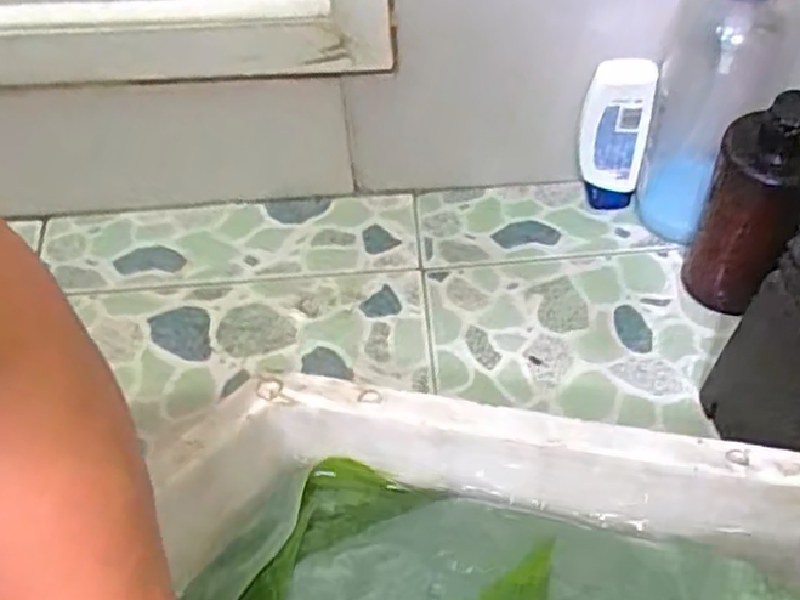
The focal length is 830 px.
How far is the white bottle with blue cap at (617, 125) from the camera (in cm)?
64.2
